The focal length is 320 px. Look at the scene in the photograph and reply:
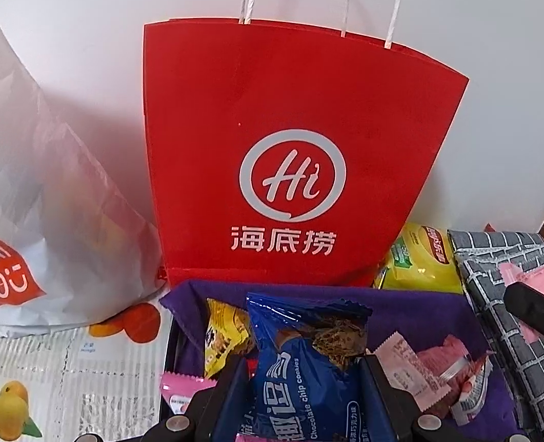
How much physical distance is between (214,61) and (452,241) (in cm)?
37.6

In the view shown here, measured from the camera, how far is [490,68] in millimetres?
307

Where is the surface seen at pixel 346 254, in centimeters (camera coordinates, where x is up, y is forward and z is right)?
(-3.2, 30.0, 7.3)

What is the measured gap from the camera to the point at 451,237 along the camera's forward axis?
0.392m

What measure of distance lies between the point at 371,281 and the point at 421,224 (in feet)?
0.565

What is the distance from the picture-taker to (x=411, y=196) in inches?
10.27

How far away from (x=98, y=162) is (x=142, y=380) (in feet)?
0.689

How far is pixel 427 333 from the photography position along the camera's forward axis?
312 millimetres

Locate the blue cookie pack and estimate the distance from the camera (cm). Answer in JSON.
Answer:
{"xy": [308, 378], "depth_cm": 9.6}

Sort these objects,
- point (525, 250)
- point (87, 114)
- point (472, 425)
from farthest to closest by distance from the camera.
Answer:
point (525, 250), point (87, 114), point (472, 425)

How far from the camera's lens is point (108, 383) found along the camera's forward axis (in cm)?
23.8

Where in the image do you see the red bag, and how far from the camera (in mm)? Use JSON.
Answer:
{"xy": [298, 158], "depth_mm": 238}

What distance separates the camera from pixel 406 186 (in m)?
0.254

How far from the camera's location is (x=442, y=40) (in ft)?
0.948

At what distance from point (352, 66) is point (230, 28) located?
0.083 meters

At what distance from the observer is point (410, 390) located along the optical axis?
222mm

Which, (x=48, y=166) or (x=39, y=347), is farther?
(x=39, y=347)

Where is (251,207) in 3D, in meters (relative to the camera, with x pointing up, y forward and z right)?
(0.012, 0.264, -0.017)

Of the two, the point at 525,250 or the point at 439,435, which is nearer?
the point at 439,435
